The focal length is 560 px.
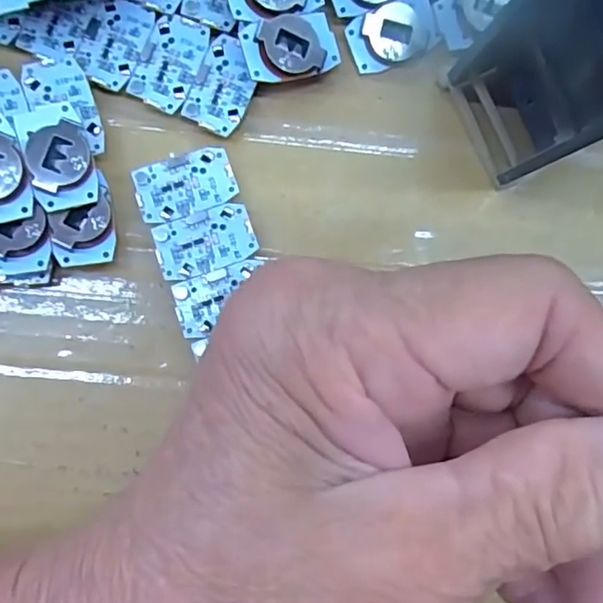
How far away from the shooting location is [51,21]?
0.172 meters

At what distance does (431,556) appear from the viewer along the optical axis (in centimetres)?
8.5

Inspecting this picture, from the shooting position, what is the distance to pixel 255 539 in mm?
85

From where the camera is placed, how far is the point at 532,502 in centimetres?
9.1

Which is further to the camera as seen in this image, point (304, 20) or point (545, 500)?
point (304, 20)

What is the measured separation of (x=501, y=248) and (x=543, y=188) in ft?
0.080

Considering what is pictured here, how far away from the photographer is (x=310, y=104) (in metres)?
0.180

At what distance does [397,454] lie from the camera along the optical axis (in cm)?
9.8

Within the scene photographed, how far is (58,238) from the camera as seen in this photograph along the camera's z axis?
16.1 centimetres

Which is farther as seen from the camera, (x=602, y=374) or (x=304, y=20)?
(x=304, y=20)

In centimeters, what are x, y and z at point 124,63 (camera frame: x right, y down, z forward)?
(-5.5, -7.3, 17.3)

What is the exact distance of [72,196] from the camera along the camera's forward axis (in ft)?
0.531

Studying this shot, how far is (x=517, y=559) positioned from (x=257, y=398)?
0.158 feet

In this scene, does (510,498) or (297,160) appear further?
(297,160)

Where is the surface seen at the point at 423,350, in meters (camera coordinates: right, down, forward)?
(0.020, 0.008, 0.094)

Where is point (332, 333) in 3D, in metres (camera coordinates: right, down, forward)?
(0.005, 0.005, 0.091)

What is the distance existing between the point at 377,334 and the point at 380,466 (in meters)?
0.024

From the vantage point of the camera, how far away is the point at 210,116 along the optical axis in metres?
0.173

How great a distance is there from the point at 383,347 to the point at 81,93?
0.129 meters

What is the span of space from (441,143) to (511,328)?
0.100m

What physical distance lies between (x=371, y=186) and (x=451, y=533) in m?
0.116
